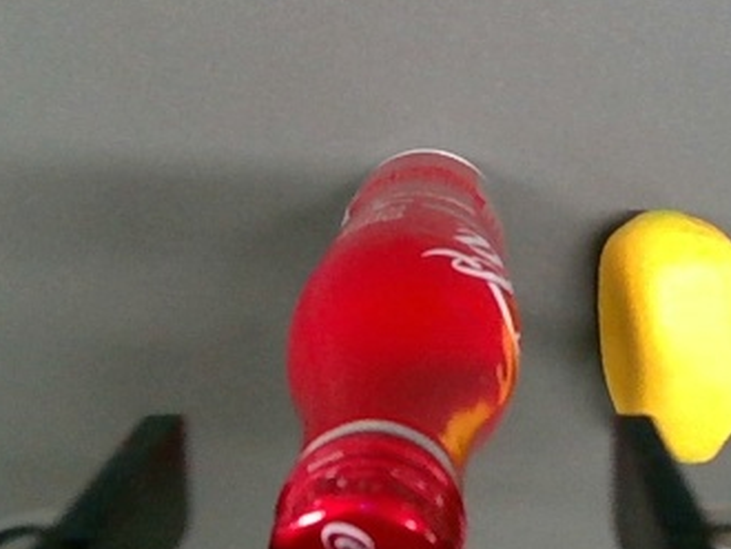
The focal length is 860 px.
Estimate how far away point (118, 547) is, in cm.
11.4
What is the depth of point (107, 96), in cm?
28.8
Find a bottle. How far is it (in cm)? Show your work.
Pixel: (404, 335)
Edges: (294, 397), (497, 418)
Apparent size = √((497 - 294)² + (418 - 397)²) = 204 px
Real size ≈ 3.7 cm
Depth = focal length × real size / apparent size = 860 × 3.7 / 204 = 15.6 cm
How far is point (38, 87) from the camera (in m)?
0.288
